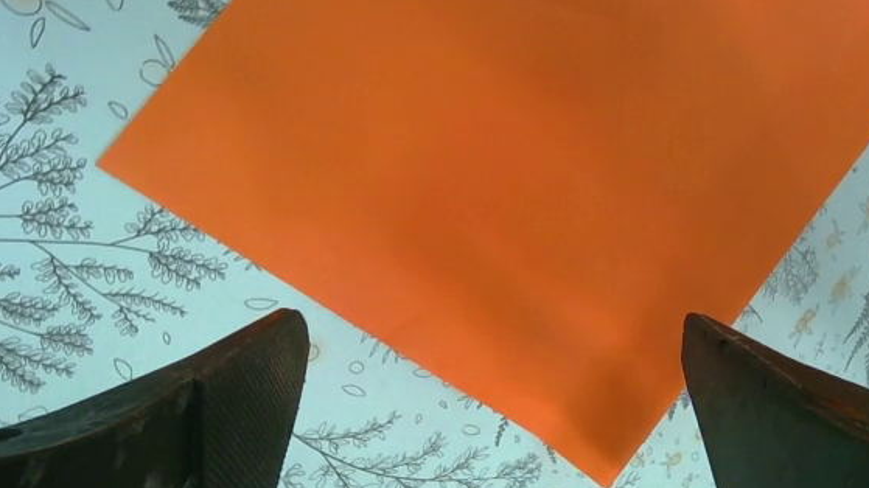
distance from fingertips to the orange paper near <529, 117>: 129 mm
